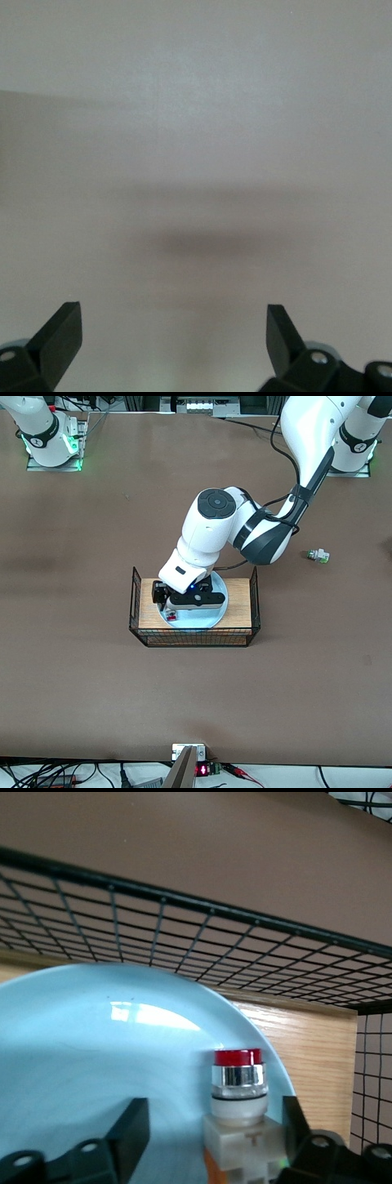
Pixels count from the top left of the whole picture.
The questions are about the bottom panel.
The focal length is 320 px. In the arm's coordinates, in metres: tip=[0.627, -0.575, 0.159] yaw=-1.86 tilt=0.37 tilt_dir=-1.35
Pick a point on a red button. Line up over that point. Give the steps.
Red button: pixel (238, 1106)
Where the gripper would land: (216, 1111)
Offset right in the image: about 0.003 m
Offset up in the image: about 0.009 m
Image right, in the arm's axes = (cos(yaw), sin(yaw)) = (cos(-1.86), sin(-1.86)) = (-0.285, -0.958)
Image up, in the arm's axes = (-sin(yaw), cos(yaw)) = (0.958, -0.285)
Move = offset right * image right + offset up * image up = 0.003 * (-0.285, -0.958) + 0.009 * (0.958, -0.285) = (0.008, -0.005) m
New position = tip + move = (0.627, -0.575) + (0.008, -0.005) = (0.635, -0.580) m
Length of the move = sqrt(0.008^2 + (-0.005)^2) = 0.009 m
Already lined up (within 0.02 m)? 0.009 < 0.02, so yes
